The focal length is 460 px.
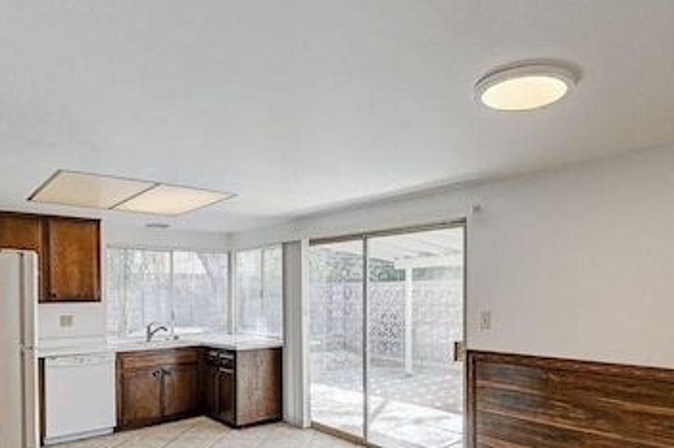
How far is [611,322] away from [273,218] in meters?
3.63

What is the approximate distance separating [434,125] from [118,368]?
4.26 meters

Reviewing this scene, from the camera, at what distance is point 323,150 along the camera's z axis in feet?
9.17

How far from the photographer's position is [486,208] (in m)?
3.40

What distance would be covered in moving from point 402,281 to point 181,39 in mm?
3039

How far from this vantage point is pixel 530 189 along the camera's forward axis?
10.3 ft

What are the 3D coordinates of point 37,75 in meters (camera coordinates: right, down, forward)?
(-1.12, -0.53, 1.99)

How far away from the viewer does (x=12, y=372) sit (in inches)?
93.5

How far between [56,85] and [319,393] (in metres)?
3.96

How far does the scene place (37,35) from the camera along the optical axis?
1703 mm

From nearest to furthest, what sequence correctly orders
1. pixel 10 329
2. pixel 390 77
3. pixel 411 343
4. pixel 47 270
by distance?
pixel 390 77, pixel 10 329, pixel 411 343, pixel 47 270

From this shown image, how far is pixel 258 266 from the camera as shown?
6064 mm

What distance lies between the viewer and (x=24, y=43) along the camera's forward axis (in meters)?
1.76

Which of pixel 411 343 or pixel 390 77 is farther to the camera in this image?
pixel 411 343

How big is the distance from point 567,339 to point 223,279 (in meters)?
4.78

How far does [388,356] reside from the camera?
430cm

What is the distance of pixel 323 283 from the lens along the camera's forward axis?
4998mm

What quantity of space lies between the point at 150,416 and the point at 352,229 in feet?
9.98

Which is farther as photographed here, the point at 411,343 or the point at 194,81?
the point at 411,343

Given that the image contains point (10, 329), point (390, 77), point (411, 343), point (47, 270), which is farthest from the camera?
point (47, 270)

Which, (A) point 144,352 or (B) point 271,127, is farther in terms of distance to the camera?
(A) point 144,352

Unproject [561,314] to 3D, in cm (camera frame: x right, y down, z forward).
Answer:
(151, 61, 284)

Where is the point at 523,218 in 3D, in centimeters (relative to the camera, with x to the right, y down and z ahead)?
(134, -2, 316)
